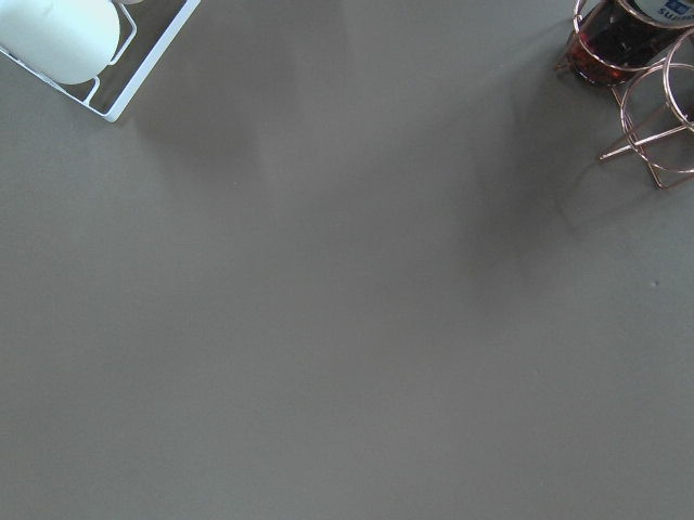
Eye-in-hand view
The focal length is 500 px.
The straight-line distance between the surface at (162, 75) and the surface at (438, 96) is two hundred fifty millimetres.
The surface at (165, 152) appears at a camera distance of four hundred forty-eight millimetres.
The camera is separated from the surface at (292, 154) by four hundred forty-three millimetres.
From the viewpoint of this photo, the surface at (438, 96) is four hundred forty-four millimetres away.
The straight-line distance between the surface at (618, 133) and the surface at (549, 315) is one hundred seventy millimetres.
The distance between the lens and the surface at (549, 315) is four hundred fourteen millimetres.
